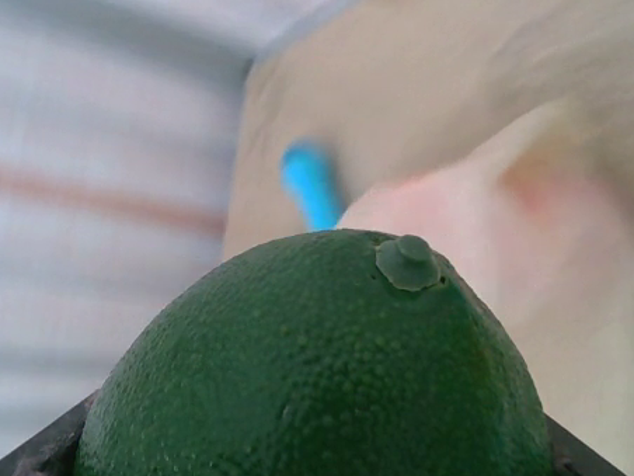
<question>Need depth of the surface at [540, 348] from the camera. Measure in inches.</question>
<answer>13.4</answer>
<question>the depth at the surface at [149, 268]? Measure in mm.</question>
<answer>803</answer>
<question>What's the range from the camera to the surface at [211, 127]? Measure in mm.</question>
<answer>864</answer>
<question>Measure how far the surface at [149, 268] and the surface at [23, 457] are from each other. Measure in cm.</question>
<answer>76.0</answer>
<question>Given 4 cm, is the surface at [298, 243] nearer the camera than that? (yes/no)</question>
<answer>No.</answer>
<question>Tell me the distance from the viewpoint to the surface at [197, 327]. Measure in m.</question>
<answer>0.075</answer>
